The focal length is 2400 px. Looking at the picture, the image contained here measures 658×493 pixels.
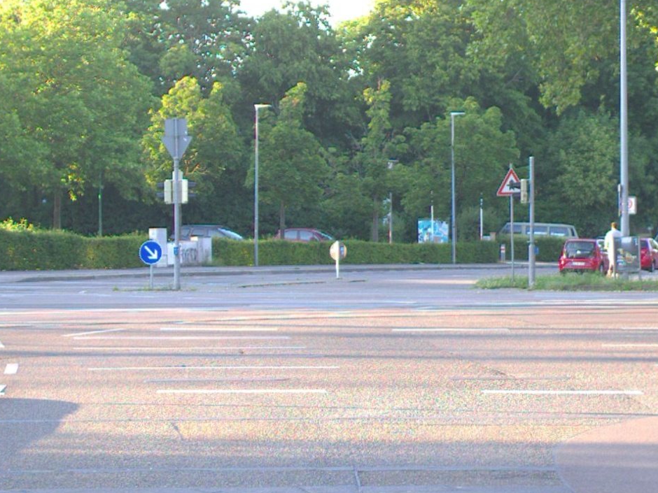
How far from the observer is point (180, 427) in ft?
60.9

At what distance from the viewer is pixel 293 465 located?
51.9 feet

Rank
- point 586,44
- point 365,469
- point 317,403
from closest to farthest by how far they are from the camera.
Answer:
point 365,469, point 317,403, point 586,44

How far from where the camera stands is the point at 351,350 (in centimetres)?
2757

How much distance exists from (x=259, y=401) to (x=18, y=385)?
282cm

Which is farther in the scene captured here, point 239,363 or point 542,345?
point 542,345

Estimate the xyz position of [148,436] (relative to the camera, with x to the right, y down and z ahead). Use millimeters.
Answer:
(-1348, 1403, 17852)

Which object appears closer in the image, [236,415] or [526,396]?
[236,415]

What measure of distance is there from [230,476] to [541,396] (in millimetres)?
7441

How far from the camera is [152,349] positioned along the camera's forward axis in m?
27.8

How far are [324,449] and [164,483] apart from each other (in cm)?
249

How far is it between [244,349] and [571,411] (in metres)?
7.76

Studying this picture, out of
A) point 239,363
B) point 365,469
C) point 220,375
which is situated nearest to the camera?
point 365,469

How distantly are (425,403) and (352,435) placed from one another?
2.90 m

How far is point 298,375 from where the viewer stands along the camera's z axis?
23921mm

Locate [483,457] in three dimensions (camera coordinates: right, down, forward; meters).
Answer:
(1.06, 1.45, 16.48)

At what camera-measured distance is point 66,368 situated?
81.2 feet

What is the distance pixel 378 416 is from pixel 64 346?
8580 millimetres

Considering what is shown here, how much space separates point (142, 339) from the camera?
28885 mm

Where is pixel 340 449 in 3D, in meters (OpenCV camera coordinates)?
(0.08, 1.43, 16.99)

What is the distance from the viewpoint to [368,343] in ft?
94.1

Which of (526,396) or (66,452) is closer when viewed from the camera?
(66,452)

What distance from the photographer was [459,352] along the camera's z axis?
27.3 metres
